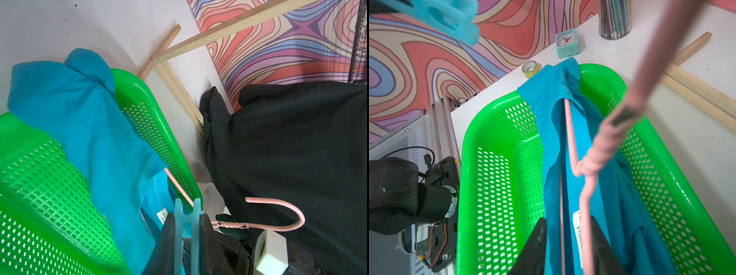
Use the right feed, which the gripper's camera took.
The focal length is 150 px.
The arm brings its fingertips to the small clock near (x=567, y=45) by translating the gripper one centimetre to the left, eleven centimetres up and forty centimetres forward.
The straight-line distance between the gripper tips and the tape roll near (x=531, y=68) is forty-one centimetres.
